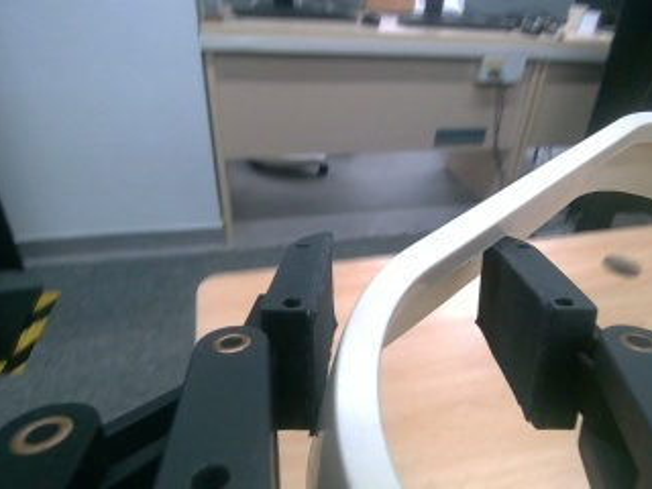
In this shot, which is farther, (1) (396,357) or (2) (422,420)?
(1) (396,357)

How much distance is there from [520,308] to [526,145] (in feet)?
5.870

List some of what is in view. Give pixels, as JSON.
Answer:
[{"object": "ring", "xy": [545, 168]}]

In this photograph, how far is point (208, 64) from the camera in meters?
1.315

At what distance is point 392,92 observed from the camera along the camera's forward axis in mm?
1463

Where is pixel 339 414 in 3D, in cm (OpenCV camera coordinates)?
(0.2, 2.4, 6.4)

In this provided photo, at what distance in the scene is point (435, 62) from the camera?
1428 millimetres

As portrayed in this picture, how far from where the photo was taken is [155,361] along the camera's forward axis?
3.813 ft

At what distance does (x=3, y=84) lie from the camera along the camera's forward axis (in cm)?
121.1

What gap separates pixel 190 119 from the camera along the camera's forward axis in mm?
1367

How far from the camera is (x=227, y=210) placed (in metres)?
1.561

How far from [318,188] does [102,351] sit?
1100mm

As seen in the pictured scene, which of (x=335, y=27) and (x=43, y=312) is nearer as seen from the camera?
(x=43, y=312)

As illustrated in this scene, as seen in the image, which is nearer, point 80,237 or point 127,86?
point 127,86

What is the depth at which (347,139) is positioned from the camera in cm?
152.9

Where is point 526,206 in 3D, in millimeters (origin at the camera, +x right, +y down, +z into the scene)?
(49, -9, 104)

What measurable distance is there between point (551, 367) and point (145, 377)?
46.83 inches

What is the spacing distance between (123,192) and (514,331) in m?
1.525
